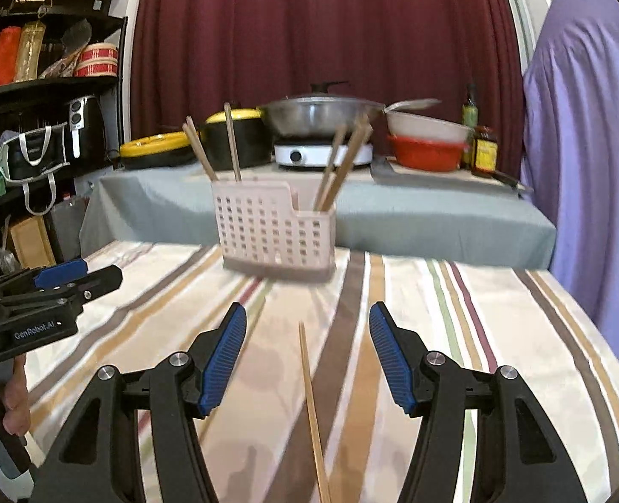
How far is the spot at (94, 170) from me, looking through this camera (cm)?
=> The depth is 82 centimetres.
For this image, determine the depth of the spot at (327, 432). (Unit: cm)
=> Roughly 18 centimetres from the viewpoint.
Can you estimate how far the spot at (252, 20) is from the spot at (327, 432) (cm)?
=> About 130 centimetres, straight-line.
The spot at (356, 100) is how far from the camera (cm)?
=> Estimated at 48 centimetres.
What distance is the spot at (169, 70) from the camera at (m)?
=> The spot at (169, 70) sits about 0.91 metres away.
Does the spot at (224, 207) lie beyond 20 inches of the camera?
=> No
